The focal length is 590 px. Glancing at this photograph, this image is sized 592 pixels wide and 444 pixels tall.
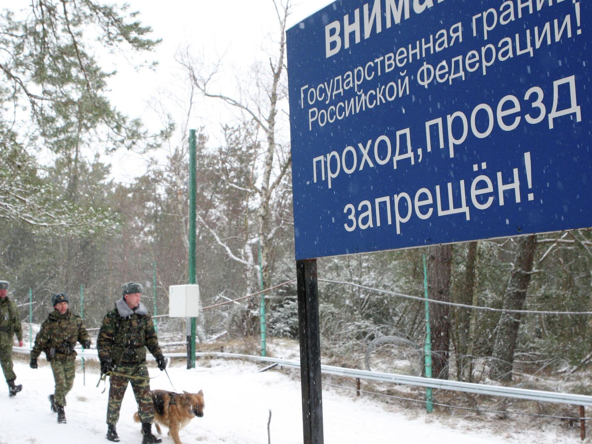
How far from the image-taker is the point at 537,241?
34.2 ft

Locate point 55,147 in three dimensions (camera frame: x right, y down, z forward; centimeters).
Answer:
(-349, -108, 848)

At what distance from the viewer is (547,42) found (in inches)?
91.8

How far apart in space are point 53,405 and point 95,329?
23.9 ft

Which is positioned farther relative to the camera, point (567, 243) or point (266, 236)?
point (266, 236)

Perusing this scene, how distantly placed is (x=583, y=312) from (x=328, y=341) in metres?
6.04

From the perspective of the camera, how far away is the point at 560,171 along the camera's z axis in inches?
88.9

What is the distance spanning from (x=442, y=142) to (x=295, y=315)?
47.7 ft

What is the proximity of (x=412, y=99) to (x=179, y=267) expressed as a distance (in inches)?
947

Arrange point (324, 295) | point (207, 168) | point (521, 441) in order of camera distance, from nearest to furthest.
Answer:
point (521, 441) < point (324, 295) < point (207, 168)

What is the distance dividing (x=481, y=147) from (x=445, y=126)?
0.22 metres

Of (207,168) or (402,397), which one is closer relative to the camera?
(402,397)

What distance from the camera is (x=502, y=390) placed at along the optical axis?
293 inches

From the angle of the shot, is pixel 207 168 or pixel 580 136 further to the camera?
pixel 207 168

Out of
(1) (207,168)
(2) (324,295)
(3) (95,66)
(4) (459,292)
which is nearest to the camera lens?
(3) (95,66)

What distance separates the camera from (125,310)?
22.2ft

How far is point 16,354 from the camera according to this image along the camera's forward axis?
1751cm

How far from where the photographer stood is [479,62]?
2.57 metres

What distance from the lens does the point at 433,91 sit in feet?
8.93

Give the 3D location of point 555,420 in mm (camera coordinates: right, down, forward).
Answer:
(3323, 2540, 7522)

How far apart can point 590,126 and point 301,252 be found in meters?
1.63

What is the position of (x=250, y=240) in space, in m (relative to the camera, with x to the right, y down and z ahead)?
(-1.40, 0.57, 18.21)

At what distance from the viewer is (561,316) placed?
31.4ft
